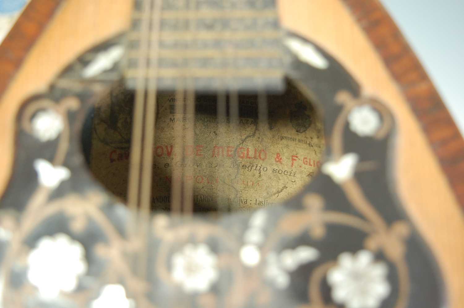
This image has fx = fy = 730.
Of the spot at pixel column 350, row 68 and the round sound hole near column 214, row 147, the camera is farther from the round sound hole near column 214, row 147.
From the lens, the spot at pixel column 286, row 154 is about 0.210 metres away.
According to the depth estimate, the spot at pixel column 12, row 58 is 0.158 metres from the camera.
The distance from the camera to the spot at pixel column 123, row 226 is 0.145 metres.
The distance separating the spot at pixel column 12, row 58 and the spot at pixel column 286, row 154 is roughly 0.085 metres.
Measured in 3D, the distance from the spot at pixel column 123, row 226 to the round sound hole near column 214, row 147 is 0.069 metres.
